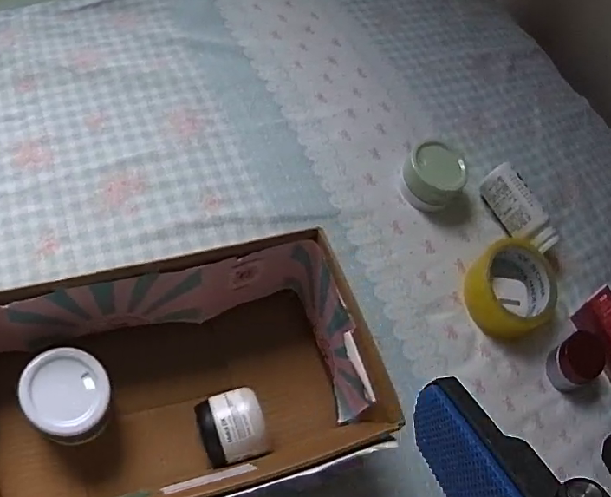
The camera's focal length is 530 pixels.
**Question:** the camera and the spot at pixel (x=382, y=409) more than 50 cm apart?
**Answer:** No.

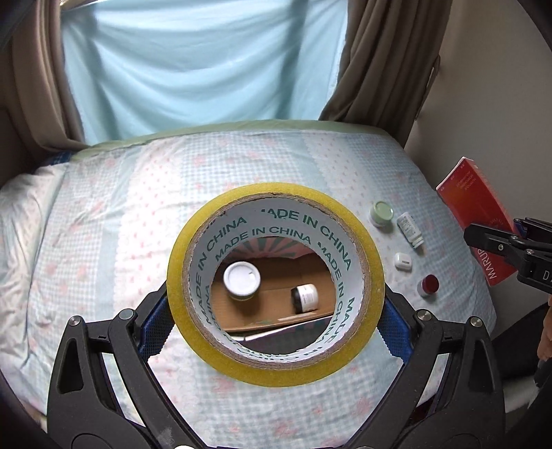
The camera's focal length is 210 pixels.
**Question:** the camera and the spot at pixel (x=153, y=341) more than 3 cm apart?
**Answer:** Yes.

